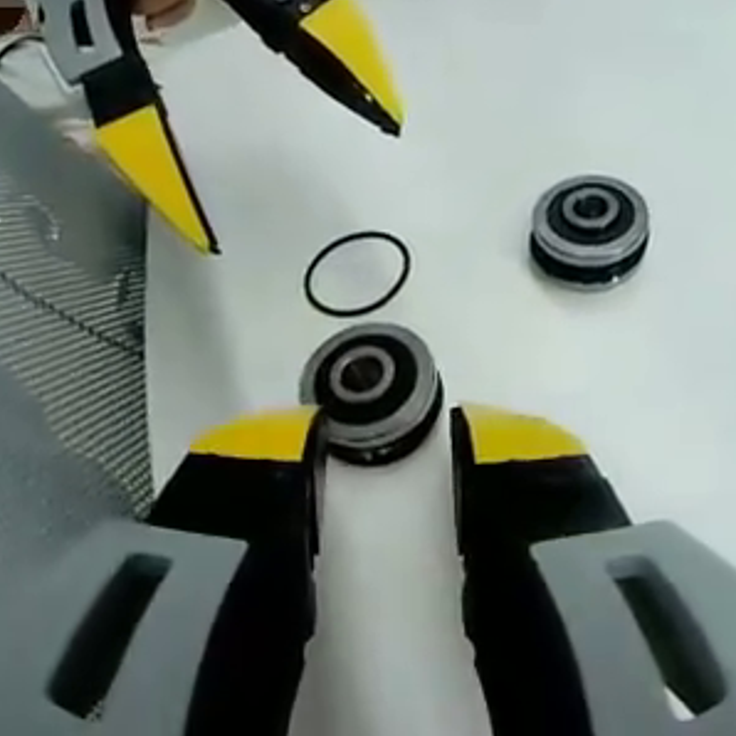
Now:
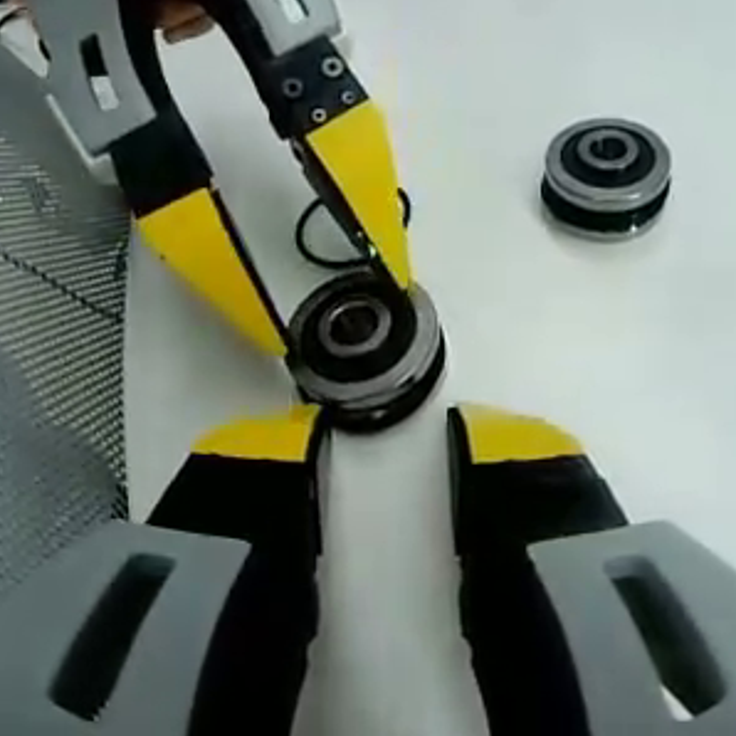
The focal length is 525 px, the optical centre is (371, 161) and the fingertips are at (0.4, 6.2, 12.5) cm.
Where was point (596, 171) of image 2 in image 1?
[579, 230]
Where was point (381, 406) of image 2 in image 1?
[386, 445]
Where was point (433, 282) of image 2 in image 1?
[429, 334]
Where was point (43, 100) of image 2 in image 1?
[55, 142]
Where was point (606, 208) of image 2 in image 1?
[589, 264]
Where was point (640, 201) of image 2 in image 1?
[621, 255]
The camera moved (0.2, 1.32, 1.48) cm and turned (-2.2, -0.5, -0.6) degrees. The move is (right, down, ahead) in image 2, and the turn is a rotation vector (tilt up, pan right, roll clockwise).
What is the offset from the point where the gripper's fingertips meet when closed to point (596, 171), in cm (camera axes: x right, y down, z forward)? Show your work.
Same point in image 1: (579, 230)
Lens distortion: too large to triangulate
Depth by eye ≈ 15.0 cm
Right of the camera ≈ 6.9 cm
Down from the camera ≈ 0.3 cm
Offset = (right, down, depth) − fingertips = (6.9, 0.3, 15.0) − (0.4, 6.2, 12.5) = (6.5, -5.9, 2.5) cm
Between the fingers? no
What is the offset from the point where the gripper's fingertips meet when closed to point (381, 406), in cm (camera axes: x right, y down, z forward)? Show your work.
Same point in image 1: (386, 445)
Lens distortion: too large to triangulate
Depth by eye ≈ 11.8 cm
Right of the camera ≈ 0.2 cm
Down from the camera ≈ 6.0 cm
Offset = (right, down, depth) − fingertips = (0.2, 6.0, 11.8) − (0.4, 6.2, 12.5) = (-0.2, -0.2, -0.7) cm
Between the fingers? yes
